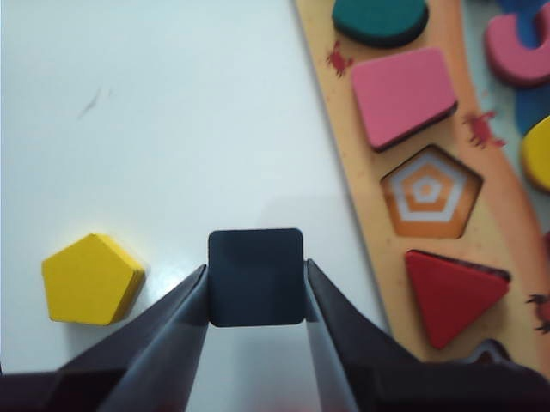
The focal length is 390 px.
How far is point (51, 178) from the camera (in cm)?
16.4
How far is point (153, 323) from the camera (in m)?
0.08
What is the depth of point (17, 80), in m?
0.17
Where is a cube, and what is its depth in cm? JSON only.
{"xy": [256, 276], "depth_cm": 12.8}
